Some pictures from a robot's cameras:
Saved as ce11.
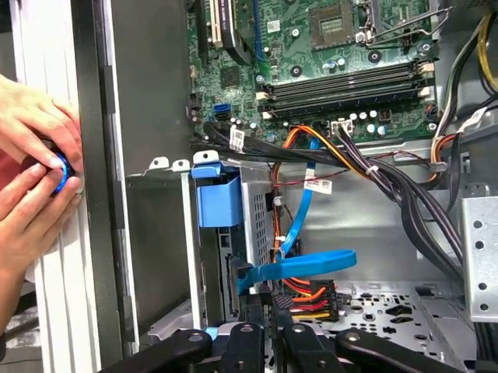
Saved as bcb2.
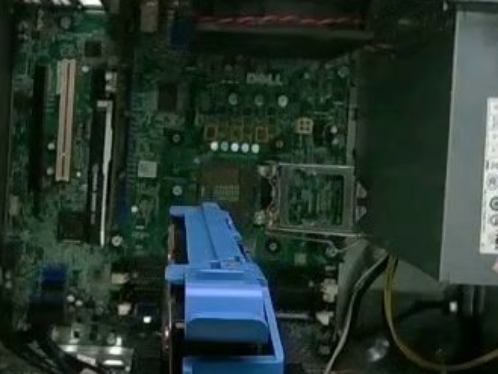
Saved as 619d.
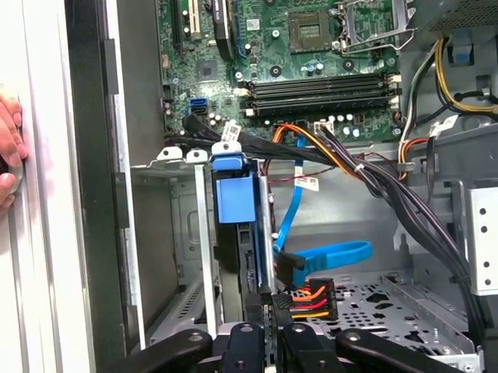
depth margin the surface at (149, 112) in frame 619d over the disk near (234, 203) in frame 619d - 90 millimetres
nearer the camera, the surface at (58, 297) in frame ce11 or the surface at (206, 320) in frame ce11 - the surface at (206, 320) in frame ce11
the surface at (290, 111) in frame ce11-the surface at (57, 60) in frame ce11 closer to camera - the surface at (290, 111) in frame ce11
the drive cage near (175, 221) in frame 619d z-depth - 340 millimetres
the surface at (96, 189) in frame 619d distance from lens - 169 millimetres
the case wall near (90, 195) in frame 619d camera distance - 169 millimetres
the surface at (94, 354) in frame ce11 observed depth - 429 millimetres
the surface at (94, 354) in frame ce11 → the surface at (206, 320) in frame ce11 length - 325 millimetres
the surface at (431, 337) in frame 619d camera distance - 209 millimetres
